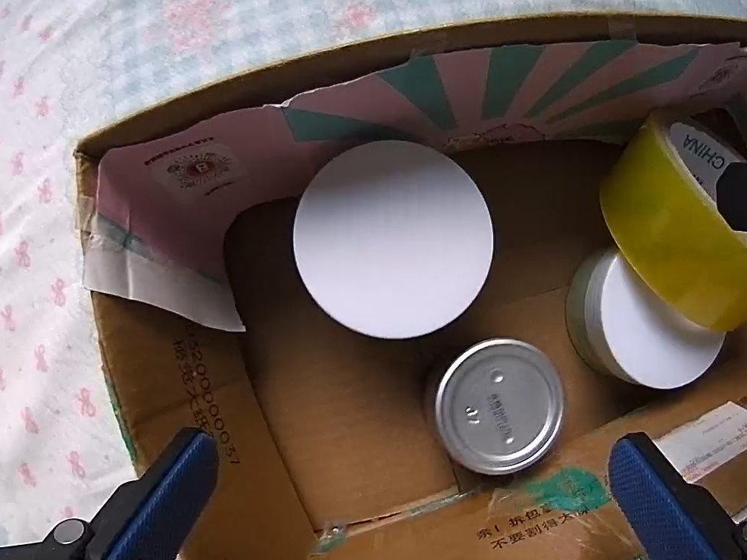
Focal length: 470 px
Using clock directions with 12 straight ahead, is the yellow tape roll nearer 9 o'clock or 3 o'clock for someone in front of the camera facing it?
=> 9 o'clock
To make the centring error on the yellow tape roll worse, should the camera be rotated right or left?
=> left
